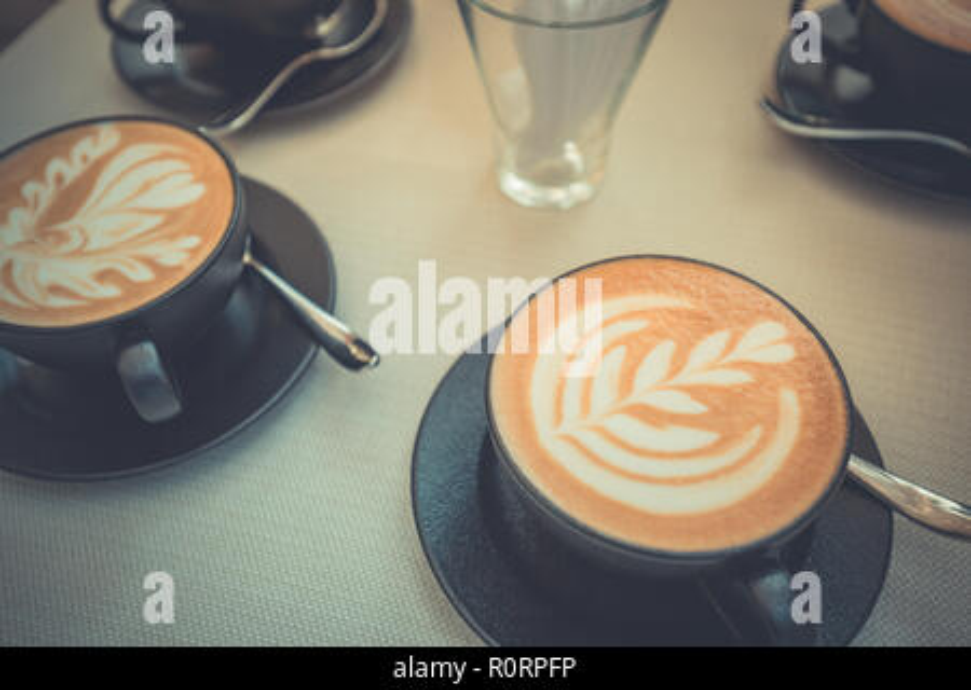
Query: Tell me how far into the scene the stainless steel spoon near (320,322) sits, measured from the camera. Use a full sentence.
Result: In camera coordinates, the stainless steel spoon near (320,322) has a depth of 37.0 cm.
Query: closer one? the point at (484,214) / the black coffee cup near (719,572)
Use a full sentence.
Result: Comparing how far the point at (484,214) and the black coffee cup near (719,572) are from the camera, the nearer is the black coffee cup near (719,572).
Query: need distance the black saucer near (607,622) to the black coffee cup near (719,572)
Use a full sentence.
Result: The black coffee cup near (719,572) lies at a distance from the black saucer near (607,622) of about 4.1 cm.
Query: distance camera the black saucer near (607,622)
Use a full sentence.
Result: The black saucer near (607,622) sits 31.3 cm from the camera.
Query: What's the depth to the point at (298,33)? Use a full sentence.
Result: The range from the camera to the point at (298,33) is 46.7 cm.
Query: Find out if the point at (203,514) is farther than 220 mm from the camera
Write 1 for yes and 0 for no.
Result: 1
